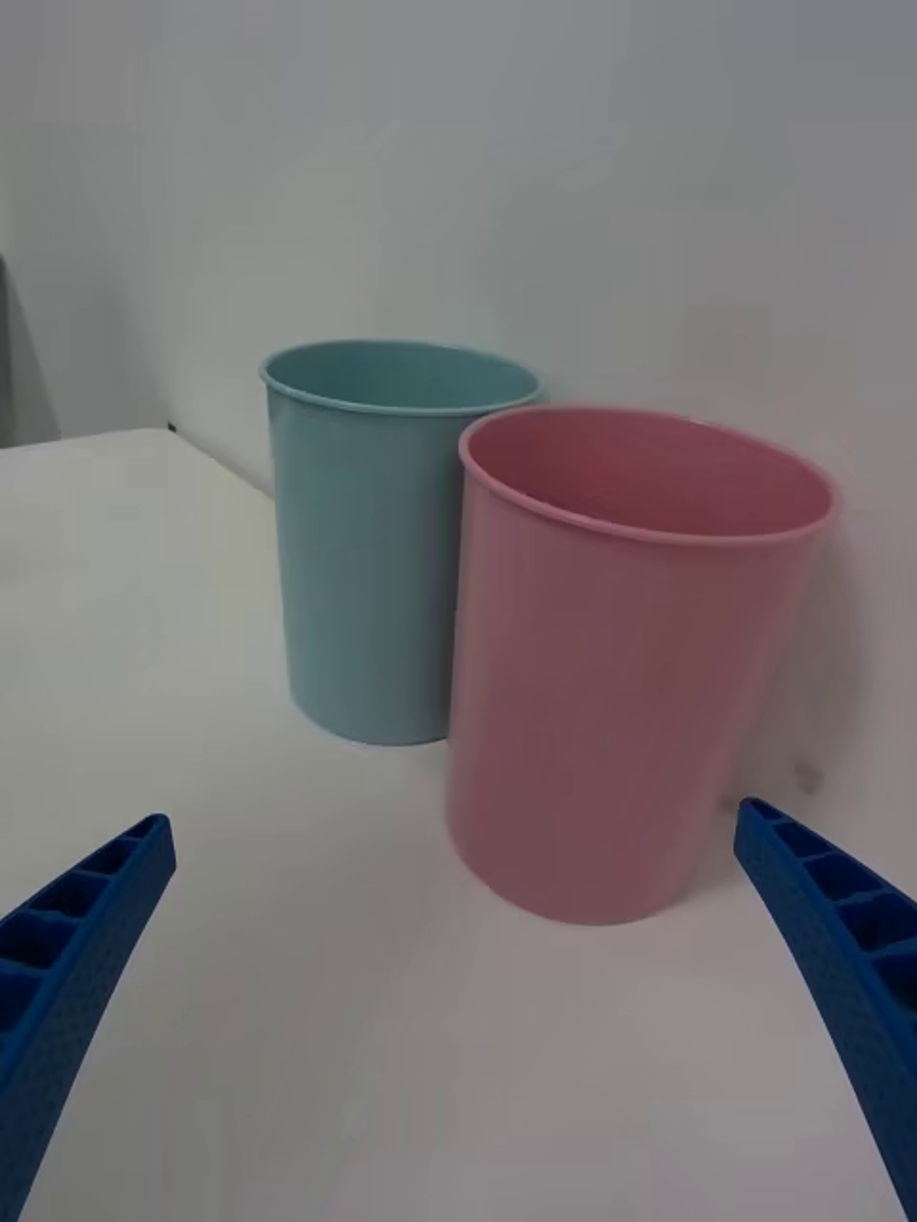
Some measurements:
In the real world, how long is the pink bin @ <619, 659> (mm)? -> The true length of the pink bin @ <619, 659>, not its pixel size, is 264 mm.
What's the depth of the pink bin @ <619, 659> in this frame (mm)? -> The scene depth at the pink bin @ <619, 659> is 300 mm.
In this picture, how far from the camera is the light blue bin @ <381, 547> (mm)? -> By my estimate, the light blue bin @ <381, 547> is 410 mm from the camera.
Does the pink bin @ <619, 659> measure less than 300 mm from side to side? Yes or no? -> yes
